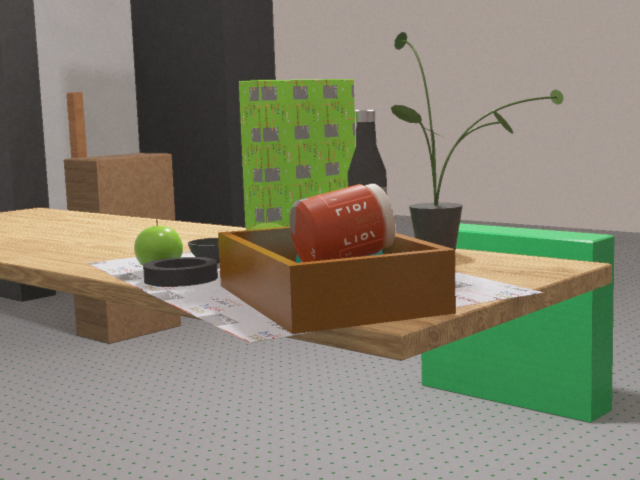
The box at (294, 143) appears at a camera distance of 1.49 m.
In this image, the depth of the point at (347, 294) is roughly 1.02 m.
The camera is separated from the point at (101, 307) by 3.43 m.
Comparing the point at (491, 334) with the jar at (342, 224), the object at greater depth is the point at (491, 334).
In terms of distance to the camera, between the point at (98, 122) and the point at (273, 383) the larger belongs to the point at (98, 122).
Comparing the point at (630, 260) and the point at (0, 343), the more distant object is the point at (630, 260).
